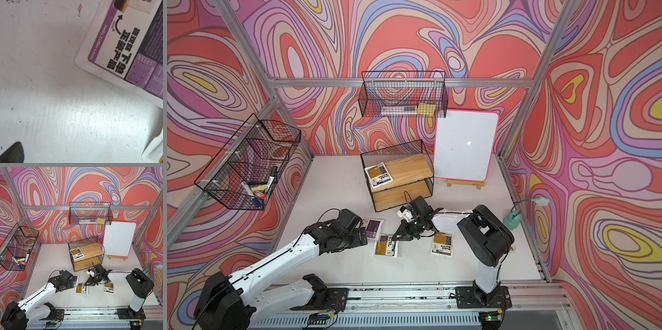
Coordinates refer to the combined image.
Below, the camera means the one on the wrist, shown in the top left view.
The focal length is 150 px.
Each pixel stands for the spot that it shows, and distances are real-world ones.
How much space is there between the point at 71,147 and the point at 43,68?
8.3 centimetres

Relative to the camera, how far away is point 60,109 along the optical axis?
159mm

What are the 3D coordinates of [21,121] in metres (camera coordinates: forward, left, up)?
(0.162, 0.058, -0.036)

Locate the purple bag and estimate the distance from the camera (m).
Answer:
(155, 42), 0.136 m

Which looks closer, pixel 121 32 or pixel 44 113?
pixel 121 32

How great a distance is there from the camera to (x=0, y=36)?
0.14m

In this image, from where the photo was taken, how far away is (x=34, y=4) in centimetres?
13.8

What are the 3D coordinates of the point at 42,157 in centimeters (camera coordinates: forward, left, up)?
(17.0, 3.9, -7.2)

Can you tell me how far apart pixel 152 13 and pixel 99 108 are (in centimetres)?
10.2

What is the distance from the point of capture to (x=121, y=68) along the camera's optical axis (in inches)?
5.72

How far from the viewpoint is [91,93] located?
0.511 ft

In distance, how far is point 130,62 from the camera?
0.14 m

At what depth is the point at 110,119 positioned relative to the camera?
16.2 centimetres

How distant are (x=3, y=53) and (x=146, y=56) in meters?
0.14

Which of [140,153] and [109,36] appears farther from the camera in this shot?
[140,153]

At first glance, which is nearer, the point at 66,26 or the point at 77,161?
the point at 66,26

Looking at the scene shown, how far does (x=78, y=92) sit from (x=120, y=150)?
7.6 cm

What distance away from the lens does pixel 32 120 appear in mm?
162
